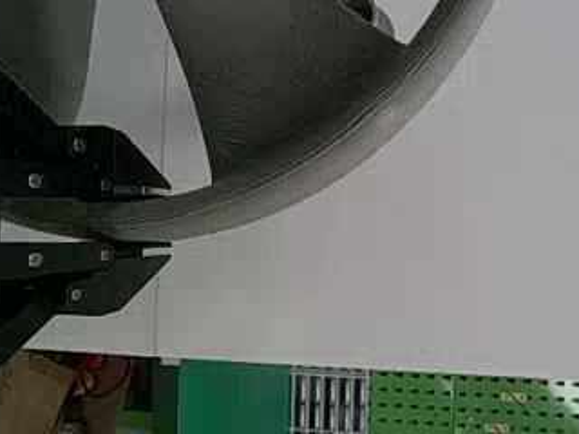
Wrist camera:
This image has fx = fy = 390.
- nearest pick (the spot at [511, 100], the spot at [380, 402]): spot at [511, 100]
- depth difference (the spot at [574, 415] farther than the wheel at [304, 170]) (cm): 97.5
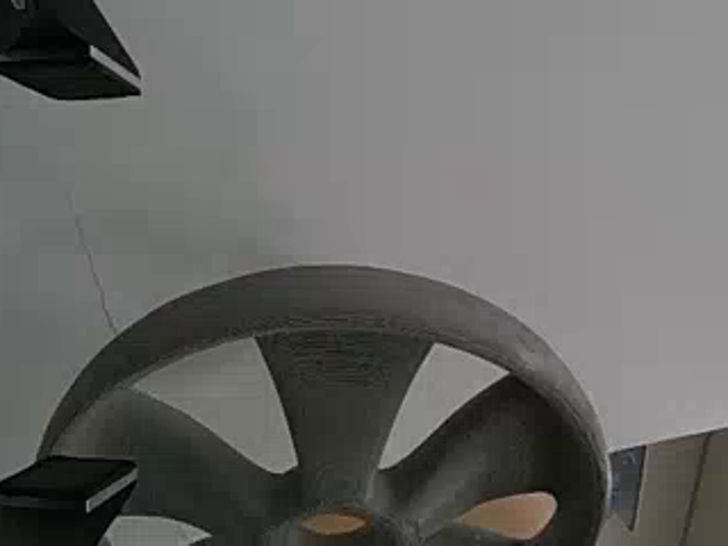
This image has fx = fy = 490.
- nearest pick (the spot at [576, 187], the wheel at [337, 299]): wheel at [337, 299]
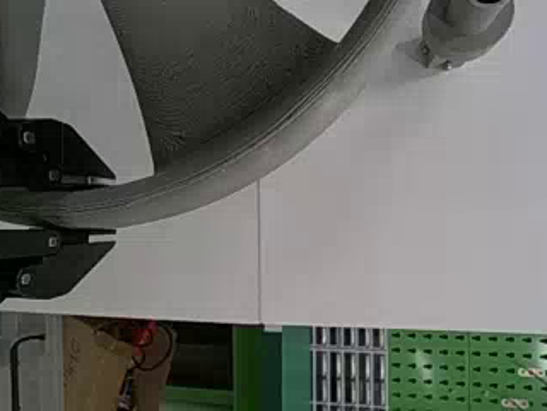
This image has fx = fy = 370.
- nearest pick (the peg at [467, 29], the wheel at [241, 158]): wheel
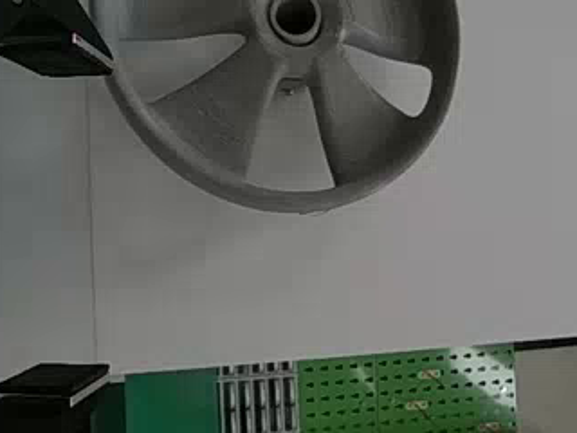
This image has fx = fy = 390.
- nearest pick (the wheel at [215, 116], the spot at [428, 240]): wheel at [215, 116]
